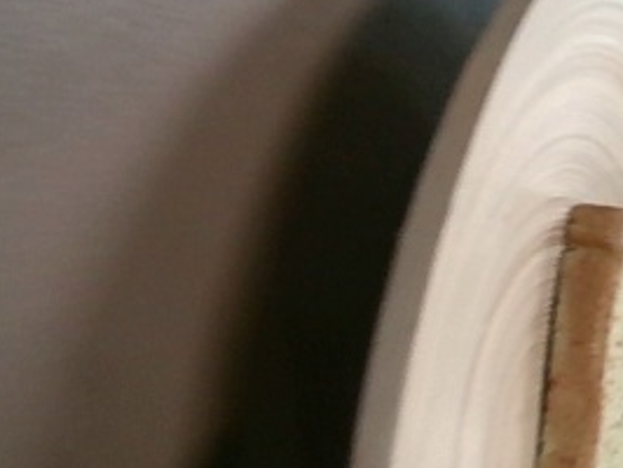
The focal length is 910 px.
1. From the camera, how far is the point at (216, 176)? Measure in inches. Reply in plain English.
The point at (216, 176) is at a depth of 6.4 inches.
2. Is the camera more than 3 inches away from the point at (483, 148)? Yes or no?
Yes.
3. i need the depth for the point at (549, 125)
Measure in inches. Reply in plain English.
From the viewpoint of this photo, the point at (549, 125) is 9.3 inches away.
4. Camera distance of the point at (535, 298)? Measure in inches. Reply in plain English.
The distance from the camera to the point at (535, 298) is 10.1 inches.
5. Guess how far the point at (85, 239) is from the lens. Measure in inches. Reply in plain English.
The scene depth at the point at (85, 239) is 5.5 inches.
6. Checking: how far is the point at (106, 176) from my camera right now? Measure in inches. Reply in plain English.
The scene depth at the point at (106, 176) is 5.6 inches.
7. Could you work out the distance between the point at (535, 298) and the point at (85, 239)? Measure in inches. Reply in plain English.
Straight-line distance, the point at (535, 298) to the point at (85, 239): 6.0 inches.
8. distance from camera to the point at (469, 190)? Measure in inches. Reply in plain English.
The distance between the lens and the point at (469, 190) is 6.0 inches.
